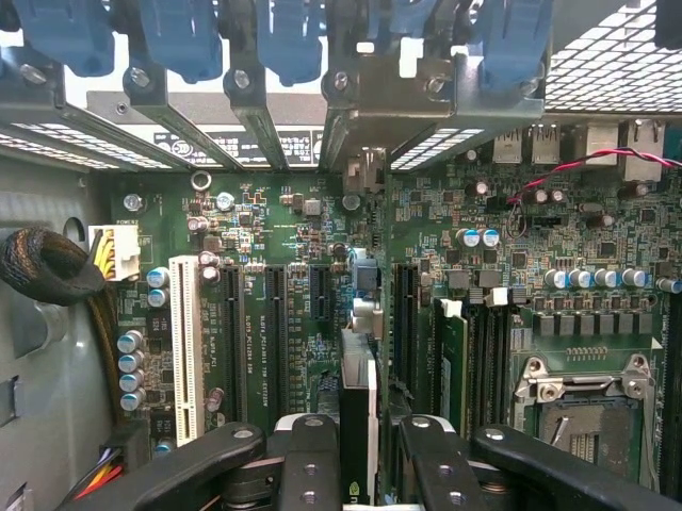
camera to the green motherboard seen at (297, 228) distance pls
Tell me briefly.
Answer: 7.8 in or so.
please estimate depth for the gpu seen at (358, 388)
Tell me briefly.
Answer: 5.0 in, roughly.
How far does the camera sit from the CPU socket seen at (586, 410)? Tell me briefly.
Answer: I'd say 8.5 in.
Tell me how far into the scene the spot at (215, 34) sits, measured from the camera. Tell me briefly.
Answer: Roughly 3.0 in from the viewpoint.
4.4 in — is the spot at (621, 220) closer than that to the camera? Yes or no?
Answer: no
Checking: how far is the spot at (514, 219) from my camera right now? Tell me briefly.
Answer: About 8.1 in from the camera.
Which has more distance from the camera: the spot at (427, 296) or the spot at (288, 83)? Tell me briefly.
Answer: The spot at (427, 296) is further away.
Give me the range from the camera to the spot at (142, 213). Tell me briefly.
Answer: Approximately 7.6 in.
